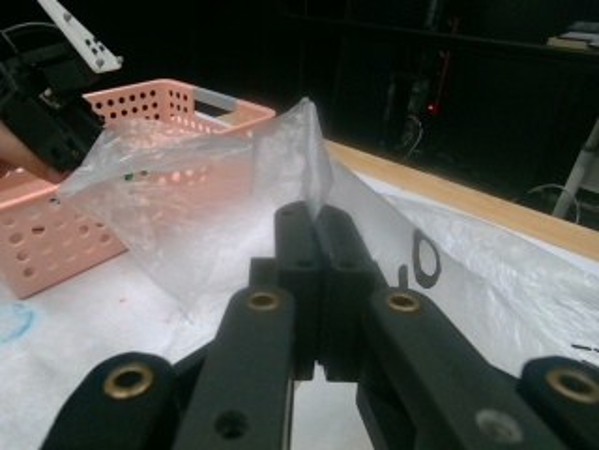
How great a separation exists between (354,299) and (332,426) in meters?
0.17

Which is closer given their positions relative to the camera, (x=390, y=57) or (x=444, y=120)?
(x=390, y=57)

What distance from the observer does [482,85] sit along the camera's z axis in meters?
1.73

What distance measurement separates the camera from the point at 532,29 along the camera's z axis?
66.89 inches

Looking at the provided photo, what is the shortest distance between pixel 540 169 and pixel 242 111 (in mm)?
1513

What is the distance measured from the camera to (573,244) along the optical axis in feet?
1.37

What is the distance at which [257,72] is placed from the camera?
1411mm

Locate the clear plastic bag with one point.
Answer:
(189, 201)

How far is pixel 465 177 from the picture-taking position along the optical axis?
1881 millimetres

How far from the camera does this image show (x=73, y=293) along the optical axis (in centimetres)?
30.1

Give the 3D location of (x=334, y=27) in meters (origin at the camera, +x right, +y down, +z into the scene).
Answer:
(0.103, -0.594, 1.228)

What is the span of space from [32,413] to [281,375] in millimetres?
236

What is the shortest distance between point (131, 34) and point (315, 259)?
1172 mm

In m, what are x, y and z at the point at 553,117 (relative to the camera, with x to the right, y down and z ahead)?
(0.912, -0.388, 1.513)

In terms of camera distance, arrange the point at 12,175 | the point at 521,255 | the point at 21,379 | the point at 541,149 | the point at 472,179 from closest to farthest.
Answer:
1. the point at 21,379
2. the point at 521,255
3. the point at 12,175
4. the point at 541,149
5. the point at 472,179

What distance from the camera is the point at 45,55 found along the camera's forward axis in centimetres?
28.3

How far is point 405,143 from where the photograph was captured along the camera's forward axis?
1978 mm

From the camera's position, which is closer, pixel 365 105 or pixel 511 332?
pixel 511 332
